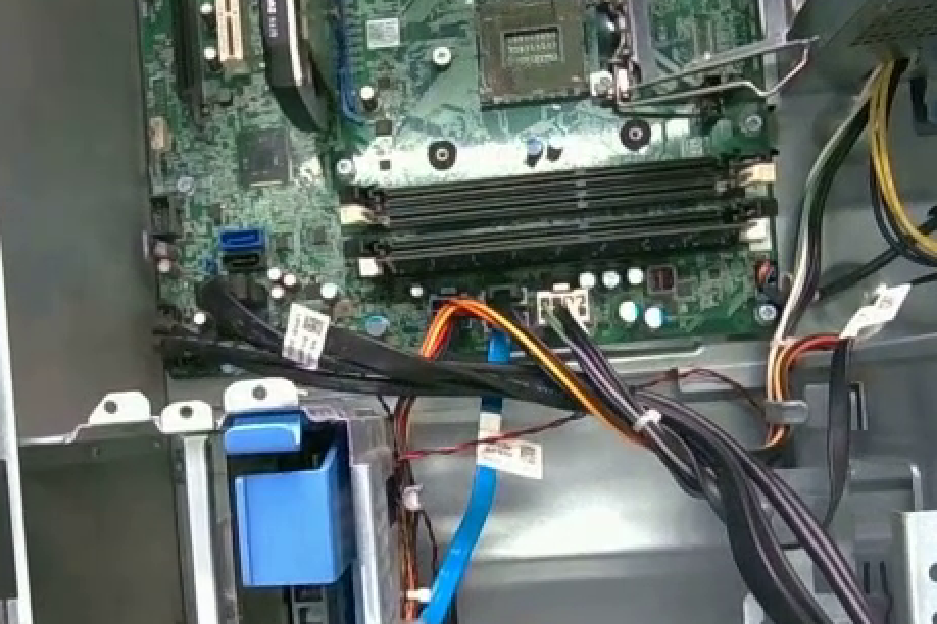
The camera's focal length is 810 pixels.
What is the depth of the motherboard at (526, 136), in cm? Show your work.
True span ≈ 24.5 cm
Opposite edges: (150, 136), (772, 136)
Apparent span = 772 − 150 = 622 px
Depth = focal length × true span / apparent span = 810 × 24.5 / 622 = 31.9 cm
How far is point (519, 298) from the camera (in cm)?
30.1
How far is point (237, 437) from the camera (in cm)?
18.3
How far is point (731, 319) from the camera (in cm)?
31.1
